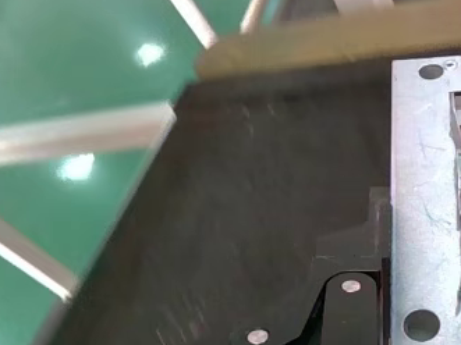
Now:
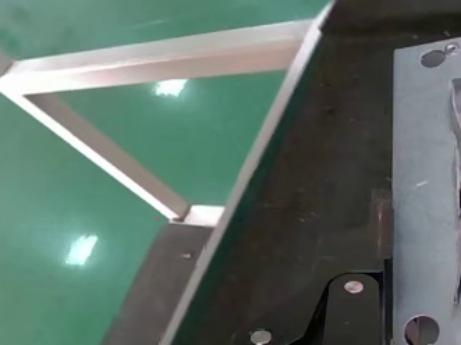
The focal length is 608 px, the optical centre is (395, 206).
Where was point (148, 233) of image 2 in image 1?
[37, 318]
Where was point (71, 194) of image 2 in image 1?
out of view
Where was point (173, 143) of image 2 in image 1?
[69, 224]
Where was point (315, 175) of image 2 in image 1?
[166, 224]
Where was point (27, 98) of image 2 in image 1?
out of view
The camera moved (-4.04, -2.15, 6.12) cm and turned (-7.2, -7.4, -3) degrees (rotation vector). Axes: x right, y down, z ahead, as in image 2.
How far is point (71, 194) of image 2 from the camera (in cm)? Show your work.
Match in image 1: out of view, so can't triangulate
Depth ~ 84.4 cm
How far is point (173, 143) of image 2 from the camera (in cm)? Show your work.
Match in image 1: (69, 224)
Lens distortion: small
With the camera's turn undone = (69, 224) rotated by (7.2, 7.4, 3) degrees = (164, 134)
Disparity in x = 164 - 173 = -9 px, too small to triangulate
Depth ~ 95.5 cm
